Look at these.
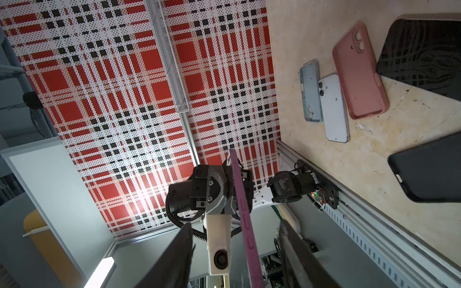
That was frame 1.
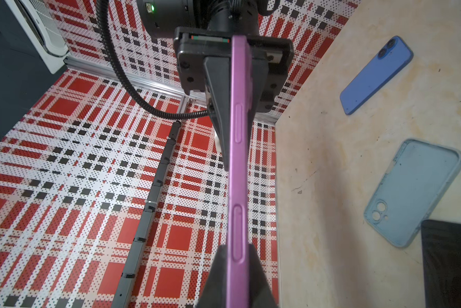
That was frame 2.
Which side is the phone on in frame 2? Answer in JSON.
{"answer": "right"}
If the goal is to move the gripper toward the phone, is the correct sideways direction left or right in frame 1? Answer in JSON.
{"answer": "right"}
